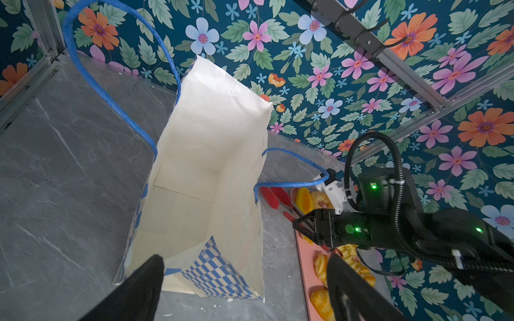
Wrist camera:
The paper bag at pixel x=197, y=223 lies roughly 0.372 metres from the fingertips.
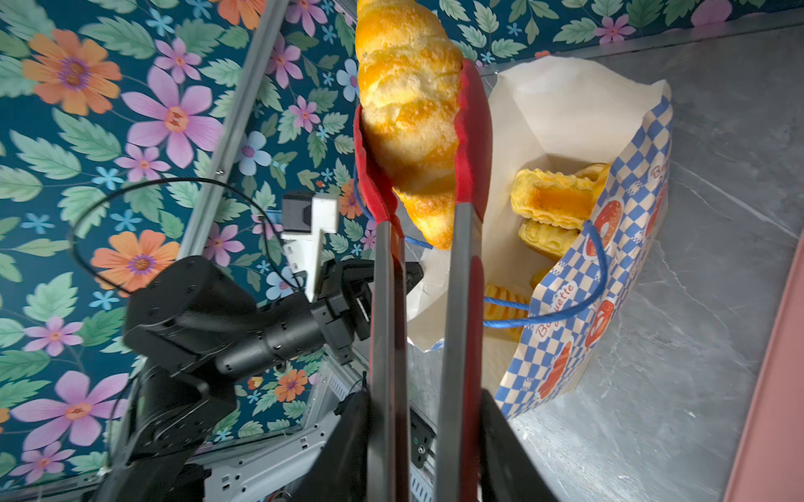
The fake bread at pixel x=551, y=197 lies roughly 0.330 metres from the fingertips.
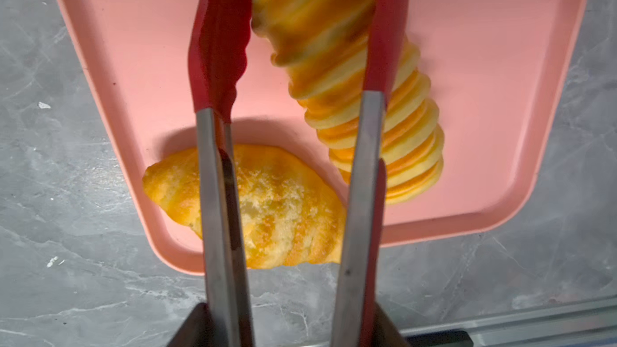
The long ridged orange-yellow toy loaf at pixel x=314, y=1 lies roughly 0.110 metres from the fingertips.
